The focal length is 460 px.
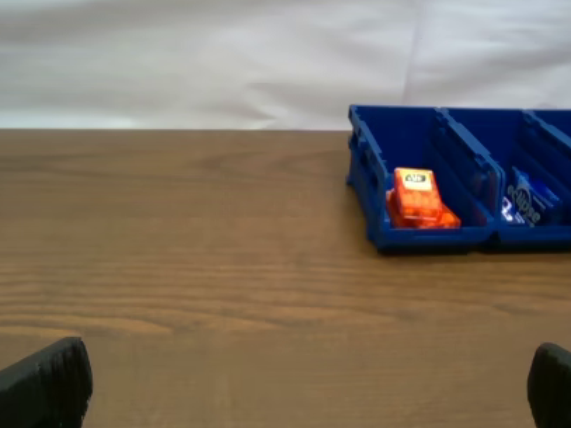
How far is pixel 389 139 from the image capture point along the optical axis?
0.486m

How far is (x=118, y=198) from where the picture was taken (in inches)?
18.21

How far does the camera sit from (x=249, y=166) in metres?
0.530

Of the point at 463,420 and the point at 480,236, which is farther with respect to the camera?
the point at 480,236

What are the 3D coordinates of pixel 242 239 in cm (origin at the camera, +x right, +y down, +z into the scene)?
(-3.9, 2.3, 41.3)

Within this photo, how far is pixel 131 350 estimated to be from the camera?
1.005 ft

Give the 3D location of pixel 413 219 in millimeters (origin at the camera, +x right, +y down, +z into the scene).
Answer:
(109, 5, 384)

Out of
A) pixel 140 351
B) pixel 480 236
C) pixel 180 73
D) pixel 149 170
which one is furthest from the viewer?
pixel 180 73

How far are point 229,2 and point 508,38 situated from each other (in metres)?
0.346

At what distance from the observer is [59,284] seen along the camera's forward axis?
35.6cm

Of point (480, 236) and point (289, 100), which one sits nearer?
point (480, 236)

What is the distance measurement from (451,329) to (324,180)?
0.232 metres

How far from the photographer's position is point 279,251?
39.9cm

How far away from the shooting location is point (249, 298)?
35.0cm

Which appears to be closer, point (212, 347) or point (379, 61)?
point (212, 347)

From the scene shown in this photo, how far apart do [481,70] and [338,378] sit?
0.459 metres

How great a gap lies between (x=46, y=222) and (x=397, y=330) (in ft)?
1.062

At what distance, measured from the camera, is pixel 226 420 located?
0.267 metres

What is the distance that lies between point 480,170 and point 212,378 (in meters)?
0.268

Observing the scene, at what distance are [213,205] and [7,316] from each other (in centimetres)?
19.7

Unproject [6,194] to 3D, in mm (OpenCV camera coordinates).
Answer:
(-278, -20, 459)

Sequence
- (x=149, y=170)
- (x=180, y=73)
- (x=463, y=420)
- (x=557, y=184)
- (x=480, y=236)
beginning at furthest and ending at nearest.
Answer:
(x=180, y=73), (x=149, y=170), (x=557, y=184), (x=480, y=236), (x=463, y=420)

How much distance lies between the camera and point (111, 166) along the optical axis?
51.6 cm
